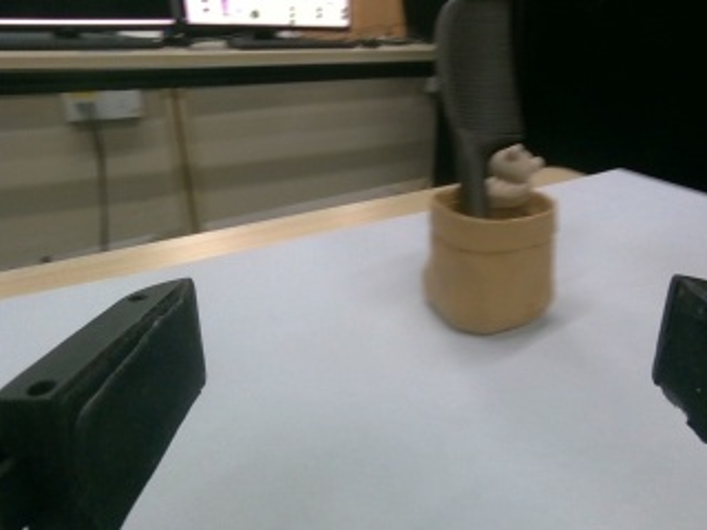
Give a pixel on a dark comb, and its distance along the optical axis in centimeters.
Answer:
(476, 91), 30.2 centimeters

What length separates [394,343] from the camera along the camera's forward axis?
0.290 meters

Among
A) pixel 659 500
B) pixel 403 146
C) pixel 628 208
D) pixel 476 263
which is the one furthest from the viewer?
pixel 403 146

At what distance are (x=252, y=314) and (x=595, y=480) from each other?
8.46 inches

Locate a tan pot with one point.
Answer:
[491,274]

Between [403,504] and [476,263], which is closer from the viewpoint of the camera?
[403,504]

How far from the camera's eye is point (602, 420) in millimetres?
234

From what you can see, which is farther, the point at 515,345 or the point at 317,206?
the point at 317,206

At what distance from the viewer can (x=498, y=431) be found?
22.8 cm

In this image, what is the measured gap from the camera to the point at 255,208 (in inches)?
63.70

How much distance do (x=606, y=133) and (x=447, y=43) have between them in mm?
810

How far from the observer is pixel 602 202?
1.659ft

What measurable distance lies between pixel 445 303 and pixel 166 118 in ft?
4.154

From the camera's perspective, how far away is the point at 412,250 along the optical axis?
40.0 centimetres

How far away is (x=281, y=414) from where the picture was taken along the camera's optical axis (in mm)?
241

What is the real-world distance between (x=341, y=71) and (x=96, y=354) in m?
1.198

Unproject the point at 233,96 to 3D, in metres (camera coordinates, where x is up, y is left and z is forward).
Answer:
(0.493, 0.350, 1.417)

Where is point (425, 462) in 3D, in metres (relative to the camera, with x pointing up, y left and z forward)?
(-0.089, -0.032, 0.214)

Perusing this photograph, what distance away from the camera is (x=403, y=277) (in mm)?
362
